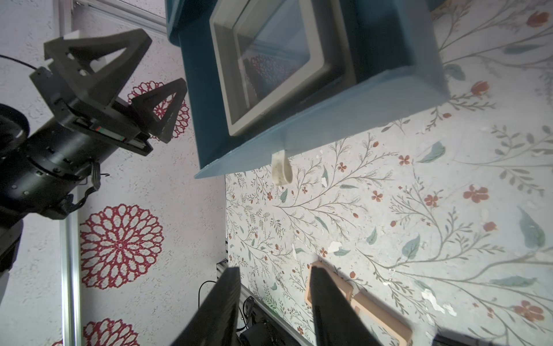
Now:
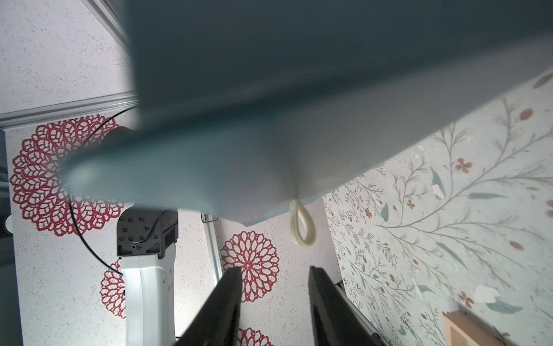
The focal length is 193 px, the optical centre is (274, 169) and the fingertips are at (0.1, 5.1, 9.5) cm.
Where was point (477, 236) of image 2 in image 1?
[339, 211]
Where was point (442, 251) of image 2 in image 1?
[317, 222]
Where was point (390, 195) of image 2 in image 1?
[291, 182]
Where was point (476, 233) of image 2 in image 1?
[338, 209]
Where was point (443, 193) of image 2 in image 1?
[327, 184]
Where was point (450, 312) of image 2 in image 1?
[312, 262]
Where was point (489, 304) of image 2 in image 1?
[335, 252]
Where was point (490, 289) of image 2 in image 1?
[337, 243]
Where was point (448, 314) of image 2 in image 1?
[310, 264]
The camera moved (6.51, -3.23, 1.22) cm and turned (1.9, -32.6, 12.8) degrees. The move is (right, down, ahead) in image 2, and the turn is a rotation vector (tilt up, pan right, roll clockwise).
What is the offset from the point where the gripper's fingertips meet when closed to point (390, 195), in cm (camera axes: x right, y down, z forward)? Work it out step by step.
In image 1: (291, 182)
Lens distortion: small
Without the rotation = (291, 182) rotated by (-1.9, 32.6, -12.8) degrees = (426, 173)
Parallax in x = 426 − 390 = 36 px
Pixels from centre = 426 − 274 = 152 px
Depth = (focal length × move right − pixels from centre × move ahead) ÷ parallax = (193 × 6.51 − 152 × 1.22) ÷ 36 = (1256.43 − 185.44) ÷ 36 = 1070.99 ÷ 36 = 29.7 cm
Right of the camera ≈ 17.9 cm
Down from the camera ≈ 3.7 cm
Offset = (right, down, depth) − fingertips = (17.9, 3.7, 29.7) − (0.1, 5.1, 9.5) = (17.8, -1.4, 20.2) cm
Would the fingertips close on that exact spot? no
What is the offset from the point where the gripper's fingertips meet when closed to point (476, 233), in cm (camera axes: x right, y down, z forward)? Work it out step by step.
In image 1: (338, 209)
Lens distortion: small
Without the rotation = (338, 209) rotated by (-1.9, 32.6, -12.8) degrees = (528, 199)
Parallax in x = 528 − 476 = 52 px
Pixels from centre = 528 − 274 = 254 px
Depth = (focal length × move right − pixels from centre × move ahead) ÷ parallax = (193 × 6.51 − 254 × 1.22) ÷ 52 = (1256.43 − 309.88) ÷ 52 = 946.55 ÷ 52 = 18.2 cm
Right of the camera ≈ 19.1 cm
Down from the camera ≈ 5.7 cm
Offset = (right, down, depth) − fingertips = (19.1, 5.7, 18.2) − (0.1, 5.1, 9.5) = (19.0, 0.6, 8.7) cm
Would the fingertips close on that exact spot? no
